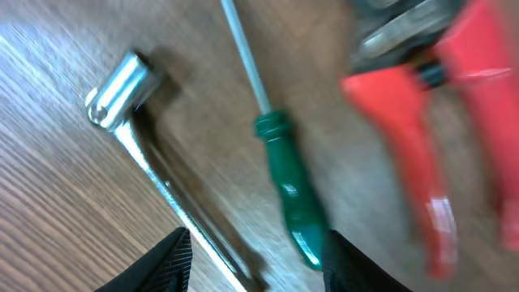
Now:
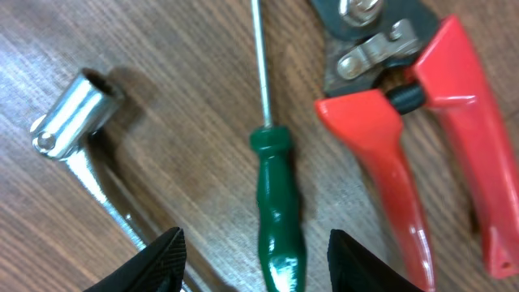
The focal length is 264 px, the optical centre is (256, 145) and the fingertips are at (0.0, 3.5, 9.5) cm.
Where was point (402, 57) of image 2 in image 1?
[424, 36]
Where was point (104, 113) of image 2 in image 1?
[146, 89]
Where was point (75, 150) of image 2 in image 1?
[122, 122]
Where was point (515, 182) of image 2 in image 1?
out of view
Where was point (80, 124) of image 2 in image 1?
[126, 98]
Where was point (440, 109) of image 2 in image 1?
[462, 86]
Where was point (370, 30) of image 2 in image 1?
[393, 11]
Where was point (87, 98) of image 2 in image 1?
[133, 75]
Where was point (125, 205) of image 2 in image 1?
[164, 174]
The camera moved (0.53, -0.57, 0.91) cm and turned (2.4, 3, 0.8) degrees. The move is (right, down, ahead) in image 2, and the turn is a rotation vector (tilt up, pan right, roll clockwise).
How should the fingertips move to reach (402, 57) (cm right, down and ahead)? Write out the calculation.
Same point in image 1: (424, 36)
Lens distortion: small
With the camera's turn undone = (424, 36) rotated by (-2.4, -3, -0.8) degrees = (401, 50)
Disparity in y = 50 - 57 = -7 px, too small to triangulate
Depth ≈ 8.2 cm
Right of the camera = (x - centre x) × depth / focal length = (402 - 256) × 8.2 / 264 = 4.5 cm
Down from the camera = (y - centre y) × depth / focal length = (57 - 145) × 8.2 / 264 = -2.7 cm
Offset = (right, down, depth) - fingertips = (4.5, -2.7, 8.2) - (0.0, 3.5, 9.5) = (4.5, -6.2, -1.3) cm
Between the fingers? no
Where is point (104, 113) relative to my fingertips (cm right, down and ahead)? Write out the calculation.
Same point in image 1: (146, 89)
Lens distortion: small
With the camera's turn undone = (146, 89) rotated by (-2.4, -3, -0.8) degrees = (130, 101)
Disparity in x = 130 - 104 = 26 px
Pixels from centre = 130 - 256 = -126 px
Depth = (focal length × move right - pixels from centre × move ahead) / disparity = (264 × 0.53 - (-126) × 0.91) / 26 = (139.92 - (-114.66)) / 26 = 254.58 / 26 = 9.8 cm
Right of the camera = (x - centre x) × depth / focal length = (104 - 256) × 9.8 / 264 = -5.6 cm
Down from the camera = (y - centre y) × depth / focal length = (113 - 145) × 9.8 / 264 = -1.2 cm
Offset = (right, down, depth) - fingertips = (-5.6, -1.2, 9.8) - (0.0, 3.5, 9.5) = (-5.6, -4.7, 0.3) cm
Between the fingers? no
